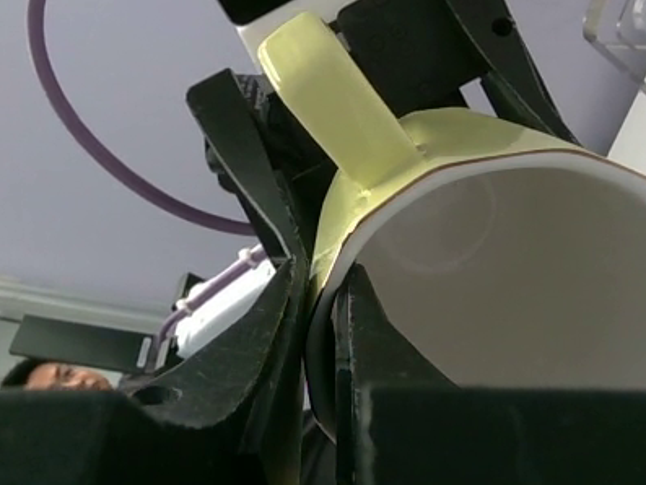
- Point column 103, row 236 — depth?
Options: 33.6 inches | 61.7 inches
- 33.6 inches
- Estimate the distance between the camera and point column 370, row 355.
Options: 3.5 inches | 5.1 inches
- 3.5 inches
- Which lies at a shorter distance from the camera: point column 236, row 254 or point column 292, row 231?
Options: point column 292, row 231 | point column 236, row 254
- point column 292, row 231
- Which has the larger depth value, point column 446, row 393 or point column 253, row 323?
Options: point column 446, row 393 | point column 253, row 323
- point column 253, row 323
